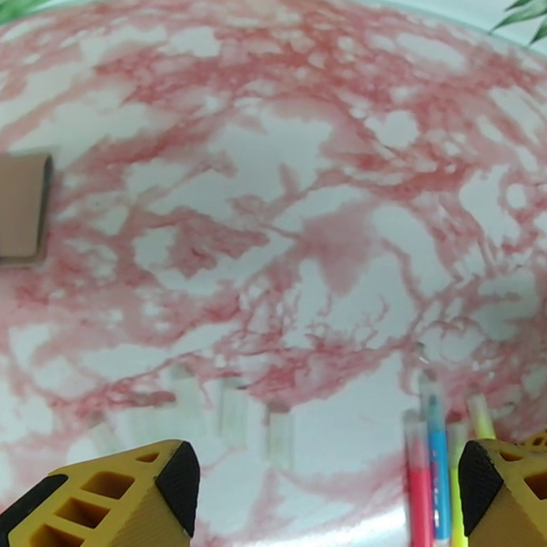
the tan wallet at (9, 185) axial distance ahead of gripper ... 5 inches.
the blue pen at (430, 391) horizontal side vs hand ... Right.
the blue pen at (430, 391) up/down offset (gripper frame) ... 5 inches down.
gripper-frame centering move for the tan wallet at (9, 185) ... 9 inches to the left; 2 inches up.
